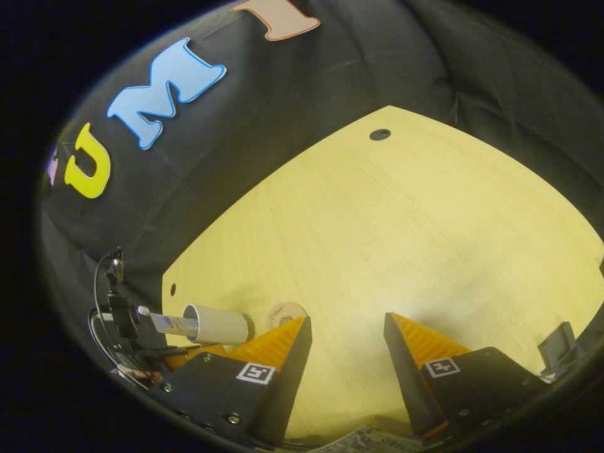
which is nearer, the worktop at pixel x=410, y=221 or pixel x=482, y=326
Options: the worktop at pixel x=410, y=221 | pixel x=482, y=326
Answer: pixel x=482, y=326
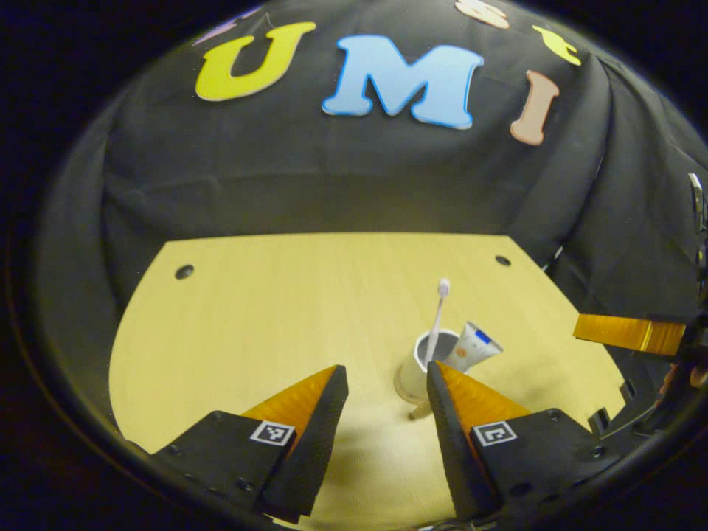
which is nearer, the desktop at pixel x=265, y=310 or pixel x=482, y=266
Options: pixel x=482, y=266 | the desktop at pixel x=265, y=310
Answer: the desktop at pixel x=265, y=310
